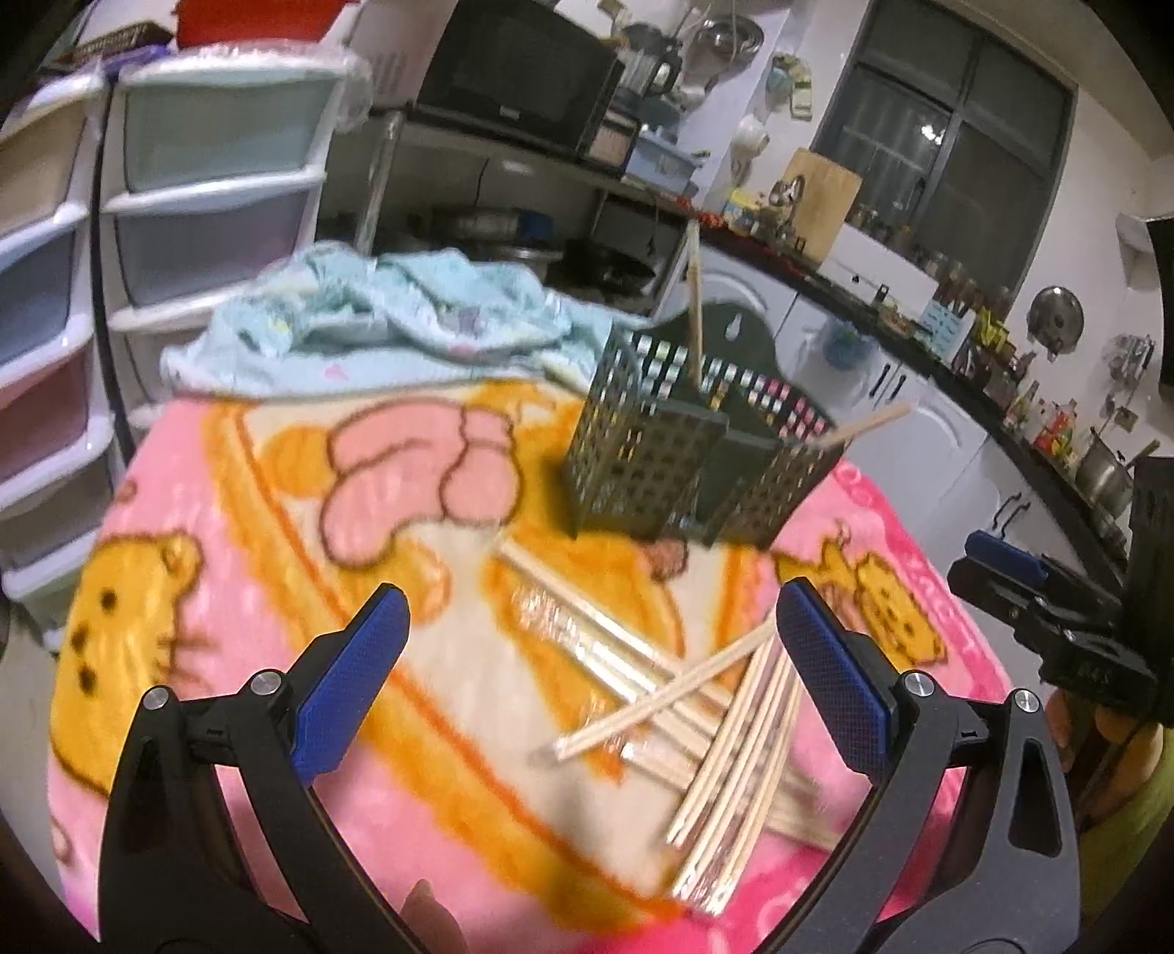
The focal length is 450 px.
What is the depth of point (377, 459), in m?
0.28
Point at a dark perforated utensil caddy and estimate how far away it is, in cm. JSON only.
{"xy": [662, 459], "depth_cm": 26.8}
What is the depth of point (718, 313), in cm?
29.0
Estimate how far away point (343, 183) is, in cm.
73.3
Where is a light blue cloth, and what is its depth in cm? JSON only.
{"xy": [332, 319], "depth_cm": 32.3}
